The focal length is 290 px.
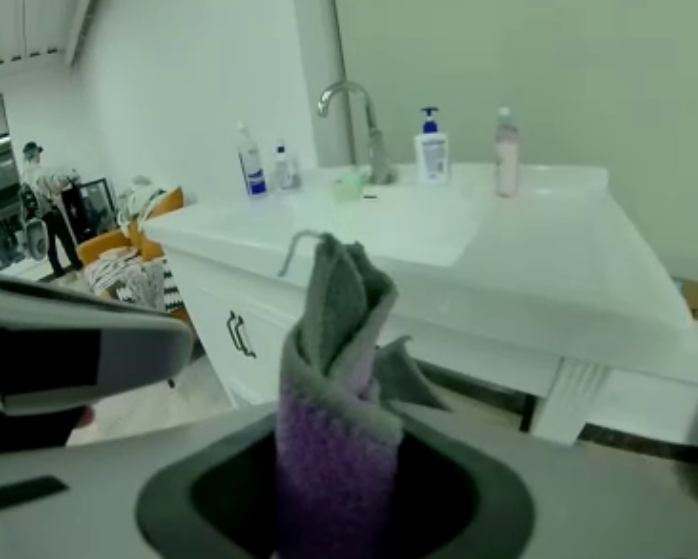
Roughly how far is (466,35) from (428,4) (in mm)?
146

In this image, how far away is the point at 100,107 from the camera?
1974 mm

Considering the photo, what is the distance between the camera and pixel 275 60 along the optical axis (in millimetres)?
749

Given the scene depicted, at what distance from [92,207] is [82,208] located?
0.385ft

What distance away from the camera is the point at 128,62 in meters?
1.317

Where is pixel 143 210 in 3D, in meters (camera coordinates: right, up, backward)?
(-1.281, 0.410, -1.531)

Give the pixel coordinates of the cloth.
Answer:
(334, 413)

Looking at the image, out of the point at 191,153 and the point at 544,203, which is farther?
the point at 191,153

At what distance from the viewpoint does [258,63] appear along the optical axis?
0.792 meters

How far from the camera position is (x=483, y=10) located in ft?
1.717

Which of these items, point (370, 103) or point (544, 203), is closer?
point (544, 203)

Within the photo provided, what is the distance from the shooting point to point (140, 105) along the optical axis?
1427mm

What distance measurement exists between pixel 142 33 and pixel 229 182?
1.207m

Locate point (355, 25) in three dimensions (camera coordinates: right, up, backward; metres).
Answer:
(0.024, 0.802, -0.716)

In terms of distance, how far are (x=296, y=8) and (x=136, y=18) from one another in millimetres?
1441

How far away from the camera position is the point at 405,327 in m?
0.327

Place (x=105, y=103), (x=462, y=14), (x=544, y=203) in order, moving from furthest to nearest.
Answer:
(x=105, y=103) > (x=462, y=14) > (x=544, y=203)

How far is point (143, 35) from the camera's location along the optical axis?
109.9 cm
